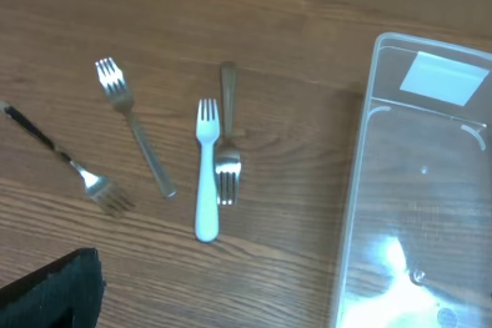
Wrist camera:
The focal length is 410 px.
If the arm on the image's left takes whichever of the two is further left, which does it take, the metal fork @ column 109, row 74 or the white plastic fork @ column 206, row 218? the metal fork
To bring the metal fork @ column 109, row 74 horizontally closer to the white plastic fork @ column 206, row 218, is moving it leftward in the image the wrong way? yes
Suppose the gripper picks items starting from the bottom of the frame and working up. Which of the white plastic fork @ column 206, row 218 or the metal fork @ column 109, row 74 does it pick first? the white plastic fork
